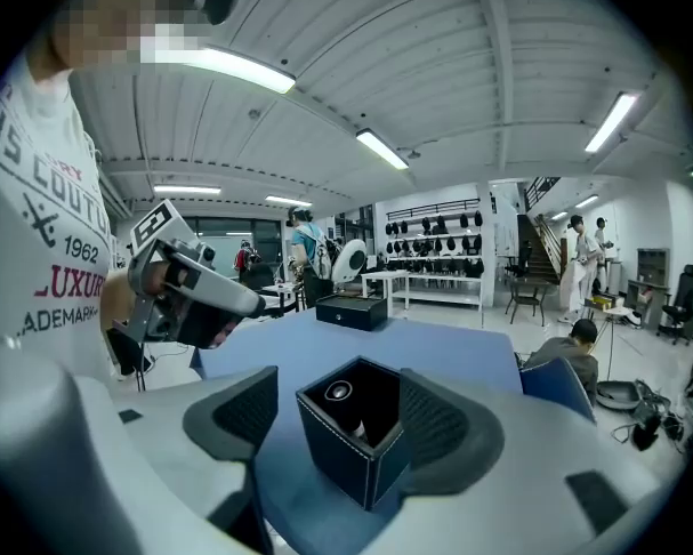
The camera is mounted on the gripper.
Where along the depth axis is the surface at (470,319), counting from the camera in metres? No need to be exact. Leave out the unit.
2.5
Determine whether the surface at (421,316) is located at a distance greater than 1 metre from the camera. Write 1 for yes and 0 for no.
1
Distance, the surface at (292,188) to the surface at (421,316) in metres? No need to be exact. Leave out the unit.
3.6
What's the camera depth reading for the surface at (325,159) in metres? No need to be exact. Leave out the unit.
2.6
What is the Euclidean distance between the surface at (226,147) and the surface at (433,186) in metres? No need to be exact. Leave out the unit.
4.0
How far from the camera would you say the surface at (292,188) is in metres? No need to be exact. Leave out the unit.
3.3
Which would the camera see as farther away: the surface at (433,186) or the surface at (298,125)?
surface at (433,186)
